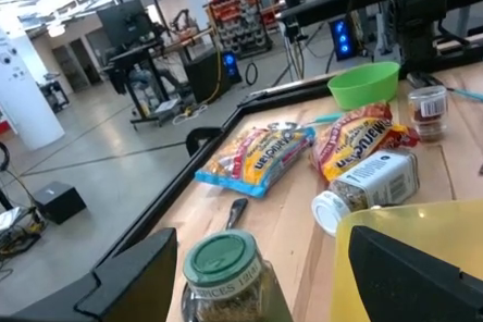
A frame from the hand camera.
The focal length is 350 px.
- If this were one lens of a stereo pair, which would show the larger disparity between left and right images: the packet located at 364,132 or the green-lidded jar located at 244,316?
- The green-lidded jar.
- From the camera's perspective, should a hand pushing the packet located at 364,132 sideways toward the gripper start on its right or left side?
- Right.
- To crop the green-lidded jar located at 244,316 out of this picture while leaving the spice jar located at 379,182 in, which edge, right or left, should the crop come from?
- Left.
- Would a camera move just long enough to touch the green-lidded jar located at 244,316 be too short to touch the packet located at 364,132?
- Yes.
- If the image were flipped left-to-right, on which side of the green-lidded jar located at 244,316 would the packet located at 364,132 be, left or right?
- Left.
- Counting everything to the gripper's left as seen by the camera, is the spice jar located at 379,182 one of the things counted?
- No.
